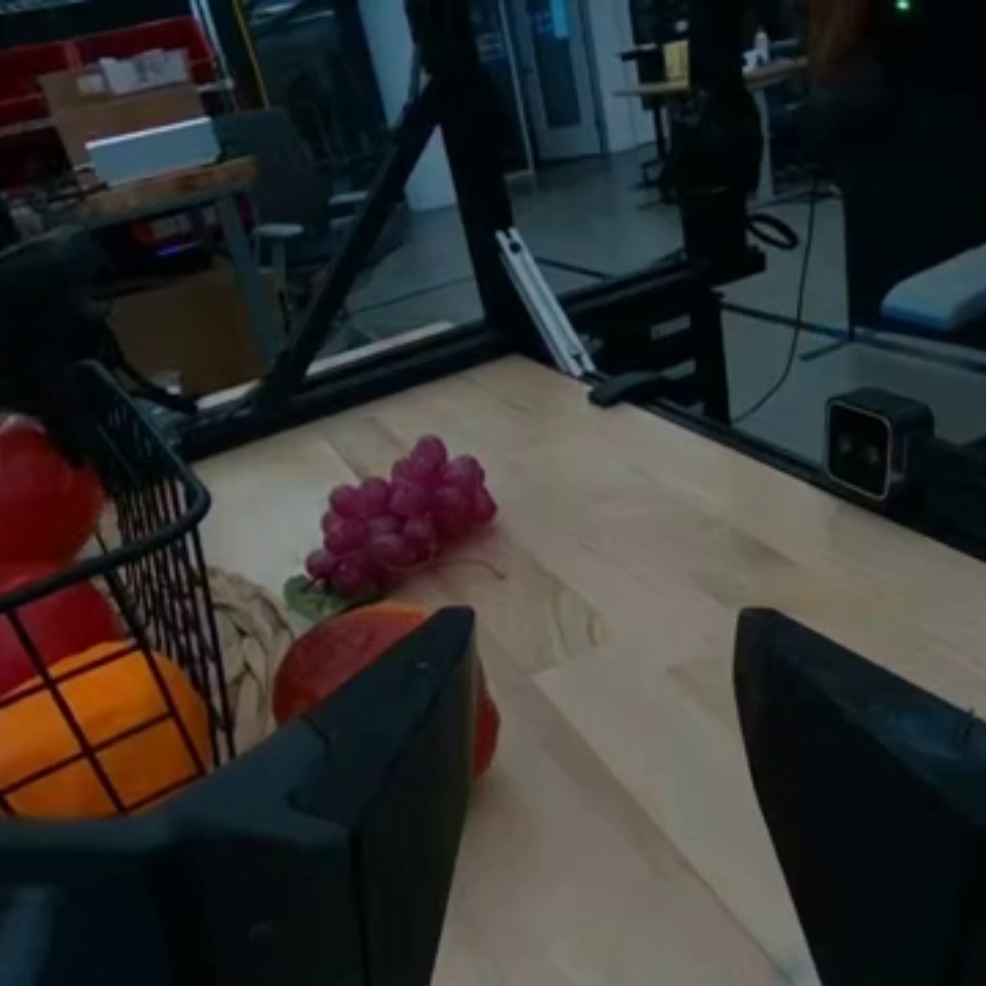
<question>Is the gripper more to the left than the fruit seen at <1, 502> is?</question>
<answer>No</answer>
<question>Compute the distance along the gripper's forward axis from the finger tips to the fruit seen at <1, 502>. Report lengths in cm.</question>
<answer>Roughly 26.5 cm</answer>
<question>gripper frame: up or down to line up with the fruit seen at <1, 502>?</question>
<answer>Down</answer>
